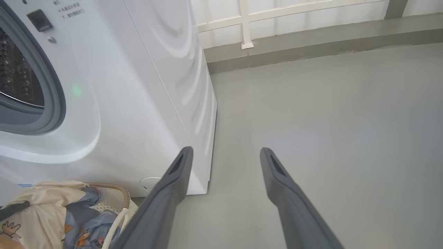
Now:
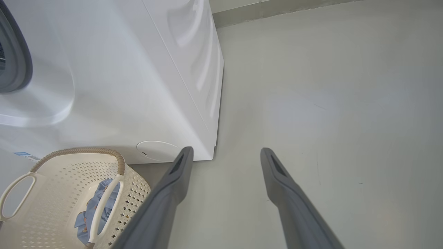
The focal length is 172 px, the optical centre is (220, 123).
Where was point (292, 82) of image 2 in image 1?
[275, 125]
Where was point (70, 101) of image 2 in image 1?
[92, 143]
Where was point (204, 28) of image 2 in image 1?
[202, 82]
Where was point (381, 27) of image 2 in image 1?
[347, 79]
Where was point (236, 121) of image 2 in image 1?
[227, 159]
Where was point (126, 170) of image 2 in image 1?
[131, 204]
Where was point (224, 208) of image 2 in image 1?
[215, 240]
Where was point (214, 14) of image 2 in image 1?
[209, 63]
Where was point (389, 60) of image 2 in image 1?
[353, 107]
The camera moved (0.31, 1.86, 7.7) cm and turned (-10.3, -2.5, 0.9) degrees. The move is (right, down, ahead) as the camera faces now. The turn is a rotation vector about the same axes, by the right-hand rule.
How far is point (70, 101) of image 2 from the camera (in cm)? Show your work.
Same point in image 1: (92, 143)
Lens distortion: small
Corrected for the turn = (92, 143) rotated by (10.3, 2.5, -0.9) degrees = (104, 114)
Parallax in x = 104 - 70 = 34 px
Pixels from centre = 104 - 220 = -116 px
Depth = (focal length * move right - pixels from centre * move ahead) / parallax = (172 * 0.31 - (-116) * 7.7) / 34 = (53.32 - (-893.2)) / 34 = 946.52 / 34 = 27.8 cm
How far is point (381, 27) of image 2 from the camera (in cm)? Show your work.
Same point in image 1: (347, 79)
Lens distortion: too large to triangulate
Depth by eye: about 56.2 cm
